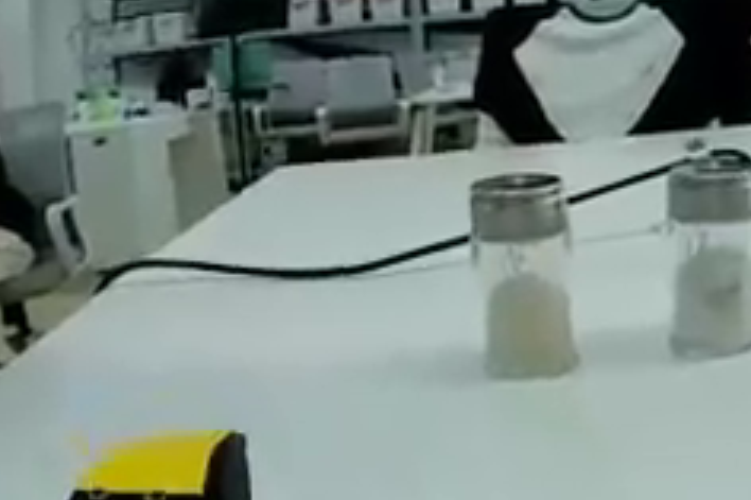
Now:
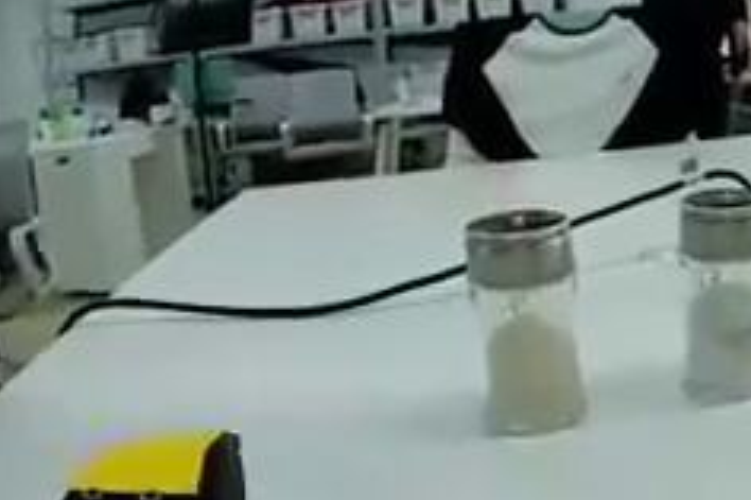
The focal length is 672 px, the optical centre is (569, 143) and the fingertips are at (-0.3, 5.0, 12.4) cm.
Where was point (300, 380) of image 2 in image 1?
[316, 336]
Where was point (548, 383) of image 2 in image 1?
[544, 335]
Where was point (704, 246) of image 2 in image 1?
[691, 210]
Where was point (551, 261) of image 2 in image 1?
[546, 218]
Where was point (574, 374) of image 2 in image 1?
[567, 326]
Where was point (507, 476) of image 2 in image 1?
[508, 426]
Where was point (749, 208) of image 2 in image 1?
[733, 174]
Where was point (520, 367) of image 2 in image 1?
[517, 320]
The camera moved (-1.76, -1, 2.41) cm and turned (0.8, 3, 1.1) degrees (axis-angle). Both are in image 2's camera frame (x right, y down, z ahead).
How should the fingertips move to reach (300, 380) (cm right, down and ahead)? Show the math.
Same point in image 1: (316, 336)
Lens distortion: too large to triangulate
Depth by eye ≈ 32.0 cm
Right of the camera ≈ -14.2 cm
Down from the camera ≈ 12.6 cm
From the fingertips = (right, down, depth) - fingertips = (-14.2, 12.6, 32.0) - (-0.3, 5.0, 12.4) = (-13.9, 7.6, 19.6) cm
Between the fingers? no
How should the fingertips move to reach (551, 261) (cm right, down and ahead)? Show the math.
Same point in image 1: (546, 218)
Lens distortion: small
Corrected for the turn = (546, 218) rotated by (-0.8, -3, -1.1) degrees = (512, 229)
Shift in x = 512 - 551 = -39 px
Pixels from centre = 512 - 569 = -57 px
Depth = (focal length · move right - pixels from centre · move ahead) / shift = (672 · (-1.76) - (-57) · 2.41) / (-39) = (-1182.72 - (-137.37)) / (-39) = -1045.35 / (-39) = 26.8 cm
Right of the camera = (x - centre x) · depth / focal length = (551 - 569) · 26.8 / 672 = -0.7 cm
Down from the camera = (y - centre y) · depth / focal length = (261 - 143) · 26.8 / 672 = 4.7 cm
From the fingertips = (right, down, depth) - fingertips = (-0.7, 4.7, 26.8) - (-0.3, 5.0, 12.4) = (-0.4, -0.3, 14.4) cm
Between the fingers? no
